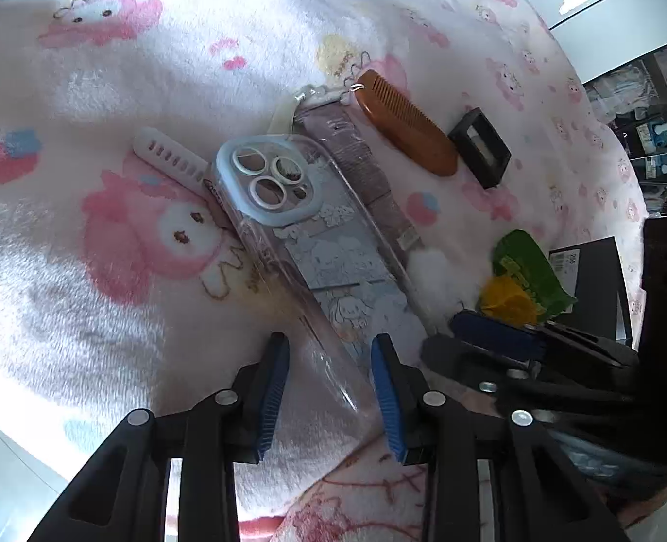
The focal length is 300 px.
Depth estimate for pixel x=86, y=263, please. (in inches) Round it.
Looks like 3 in.
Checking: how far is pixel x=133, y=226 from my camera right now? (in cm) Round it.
Around 9 cm.
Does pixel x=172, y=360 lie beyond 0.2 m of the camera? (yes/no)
no
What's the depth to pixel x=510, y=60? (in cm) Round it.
Roughly 34 cm.
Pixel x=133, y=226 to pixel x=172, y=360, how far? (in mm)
About 49 mm apart.
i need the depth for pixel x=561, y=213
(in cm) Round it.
Depth: 36 cm.
